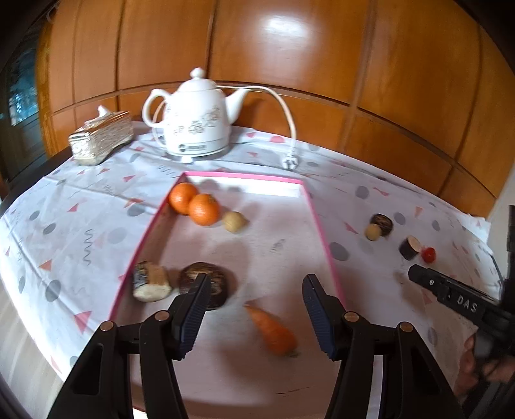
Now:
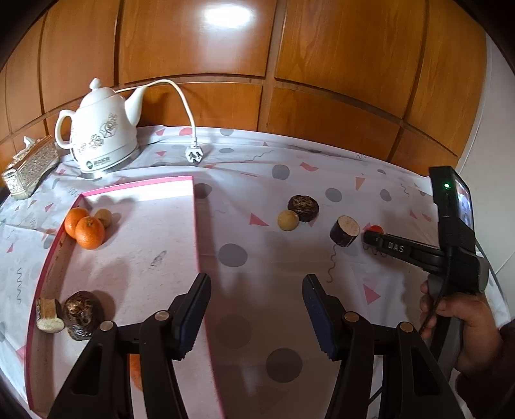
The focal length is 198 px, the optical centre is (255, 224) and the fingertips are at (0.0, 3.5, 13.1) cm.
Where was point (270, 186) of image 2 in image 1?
[356, 202]
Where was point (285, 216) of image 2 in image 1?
[373, 228]
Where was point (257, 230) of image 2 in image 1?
[352, 236]
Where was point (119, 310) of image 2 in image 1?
[243, 285]
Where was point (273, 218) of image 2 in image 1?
[361, 228]
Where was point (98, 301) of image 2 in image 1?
[225, 274]
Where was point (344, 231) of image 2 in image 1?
[412, 247]
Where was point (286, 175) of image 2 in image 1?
[366, 196]
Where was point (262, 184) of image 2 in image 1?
[350, 200]
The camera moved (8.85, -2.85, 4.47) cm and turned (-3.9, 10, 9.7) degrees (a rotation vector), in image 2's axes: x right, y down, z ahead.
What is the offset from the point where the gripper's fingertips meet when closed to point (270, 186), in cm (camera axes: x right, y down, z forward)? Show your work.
Match in image 1: (356, 202)
Lens distortion: too large to triangulate
Depth by eye ≈ 29.9 cm
Right of the camera = (x − centre x) × depth ÷ focal length = (270 − 255) × 29.9 ÷ 198 = 2.3 cm
Down from the camera = (y − centre y) × depth ÷ focal length = (186 − 224) × 29.9 ÷ 198 = -5.7 cm
Offset = (right, down, depth) − fingertips = (2.3, -5.7, 29.9) − (0.0, 3.5, 13.1) = (2.3, -9.2, 16.8) cm
Would closing now pinch that exact spot? no
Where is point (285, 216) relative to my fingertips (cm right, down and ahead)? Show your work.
Match in image 1: (373, 228)
Lens distortion: too large to triangulate
Depth by eye ≈ 23.5 cm
Right of the camera = (x − centre x) × depth ÷ focal length = (285 − 255) × 23.5 ÷ 198 = 3.6 cm
Down from the camera = (y − centre y) × depth ÷ focal length = (216 − 224) × 23.5 ÷ 198 = -0.9 cm
Offset = (right, down, depth) − fingertips = (3.6, -0.9, 23.5) − (0.0, 3.5, 13.1) = (3.6, -4.4, 10.4) cm
Would closing now pinch that exact spot? no
